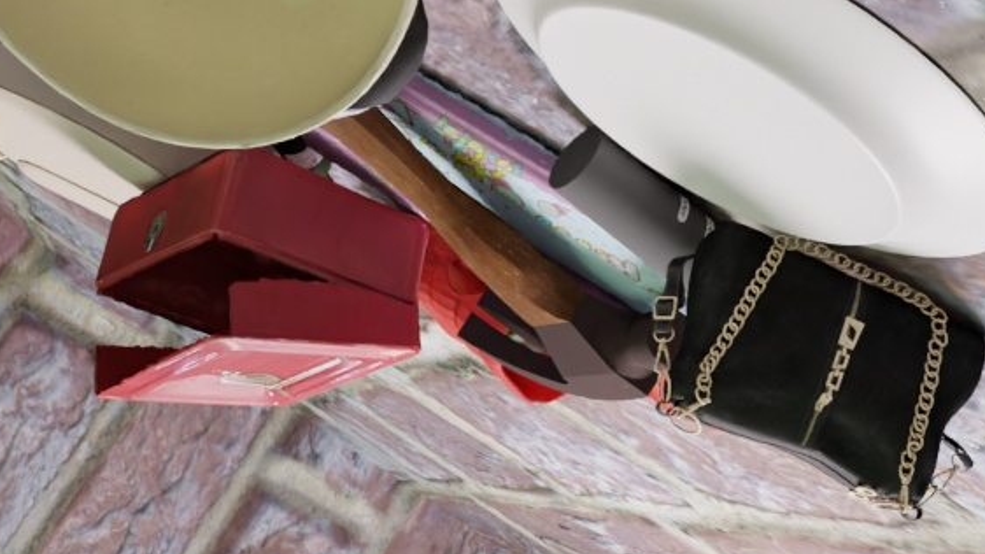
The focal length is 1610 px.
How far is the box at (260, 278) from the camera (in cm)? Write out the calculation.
Edge pixels: (96, 278), (420, 278)
Physical span ≈ 17.0 cm
Apparent span = 420 - 96 = 324 px
Depth = focal length * physical span / apparent span = 1610 * 17.0 / 324 = 84.5 cm
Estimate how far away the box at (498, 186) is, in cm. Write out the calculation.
Edge pixels: (316, 140), (653, 307)
Physical span ≈ 17.5 cm
Apparent span = sqrt((653 - 316)^2 + (307 - 140)^2) = 376 px
Depth = focal length * physical span / apparent span = 1610 * 17.5 / 376 = 74.9 cm
